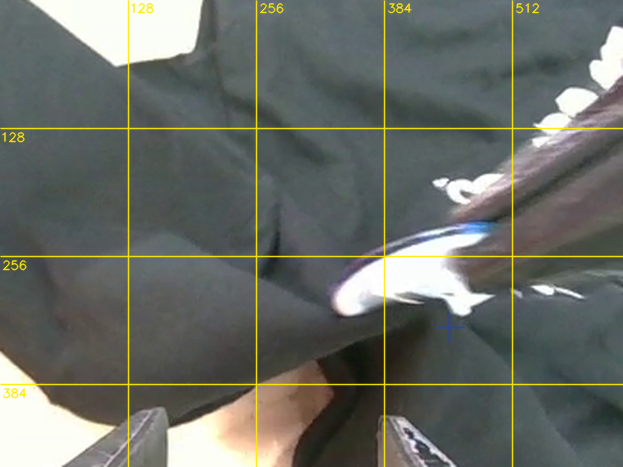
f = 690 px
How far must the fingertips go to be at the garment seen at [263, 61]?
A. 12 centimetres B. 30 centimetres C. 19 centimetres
C. 19 centimetres
